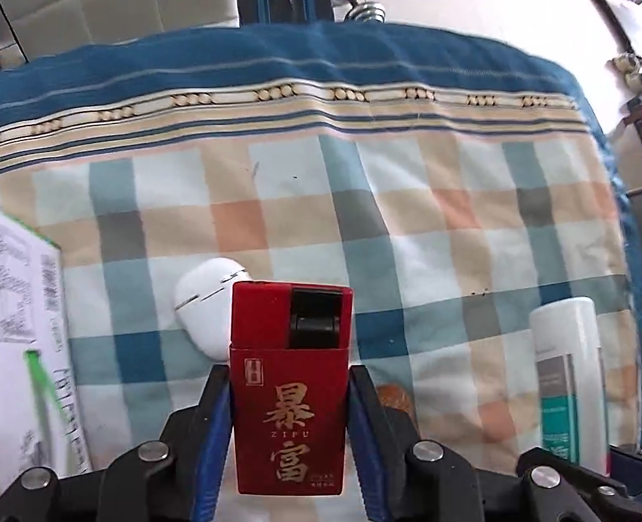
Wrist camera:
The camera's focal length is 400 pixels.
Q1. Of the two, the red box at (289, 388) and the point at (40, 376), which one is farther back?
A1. point at (40, 376)

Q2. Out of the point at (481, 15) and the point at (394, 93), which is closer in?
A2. point at (394, 93)

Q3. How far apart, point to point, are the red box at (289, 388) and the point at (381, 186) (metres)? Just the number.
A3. 0.174

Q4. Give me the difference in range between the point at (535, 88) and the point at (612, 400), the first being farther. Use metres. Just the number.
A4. 0.037

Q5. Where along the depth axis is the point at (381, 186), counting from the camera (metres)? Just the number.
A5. 0.252

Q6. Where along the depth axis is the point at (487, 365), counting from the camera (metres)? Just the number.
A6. 0.247

